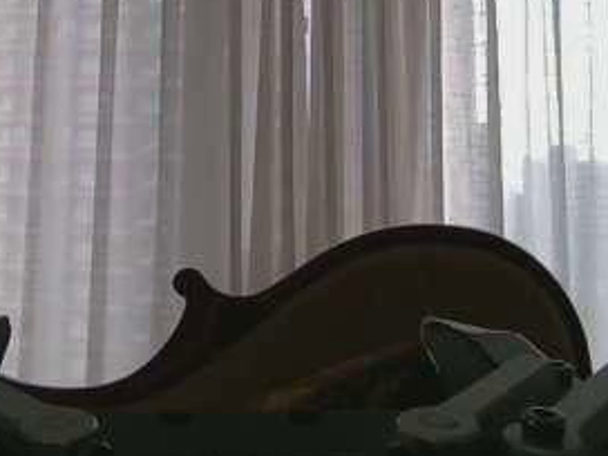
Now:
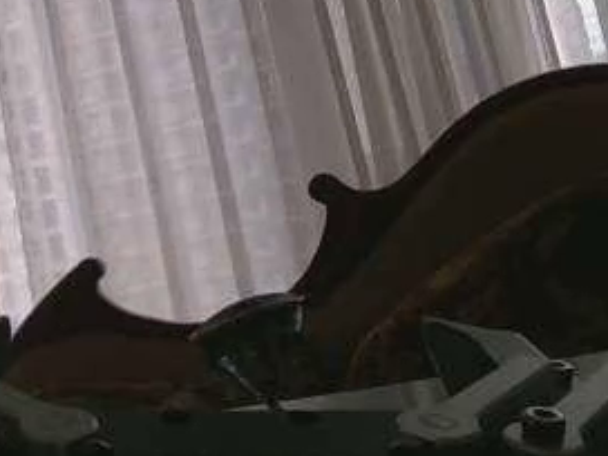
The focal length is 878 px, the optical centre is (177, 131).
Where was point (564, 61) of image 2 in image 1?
[448, 215]
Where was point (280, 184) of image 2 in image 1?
[154, 261]
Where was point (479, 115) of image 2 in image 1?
[353, 248]
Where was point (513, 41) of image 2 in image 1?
[406, 183]
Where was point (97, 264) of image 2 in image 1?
out of view
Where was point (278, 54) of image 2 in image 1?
[184, 135]
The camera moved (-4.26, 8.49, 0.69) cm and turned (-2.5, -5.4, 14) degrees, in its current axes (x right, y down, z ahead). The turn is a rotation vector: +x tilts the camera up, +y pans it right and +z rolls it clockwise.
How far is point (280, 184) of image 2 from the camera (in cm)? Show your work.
In image 1: (154, 261)
Lens distortion: small
With the camera's turn undone = (154, 261) rotated by (2.5, 5.4, -14) degrees = (263, 214)
Disparity in y = 214 − 184 = 30 px
Pixels from centre = 214 − 131 = 83 px
Depth = (focal length × move down − pixels from centre × move ahead) / disparity = (878 × 8.49 − 83 × 0.69) / 30 = (7454.22 − 57.27) / 30 = 7396.95 / 30 = 246.6 cm
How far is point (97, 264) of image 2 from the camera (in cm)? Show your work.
In image 1: out of view, so can't triangulate
Depth ≈ 195.6 cm
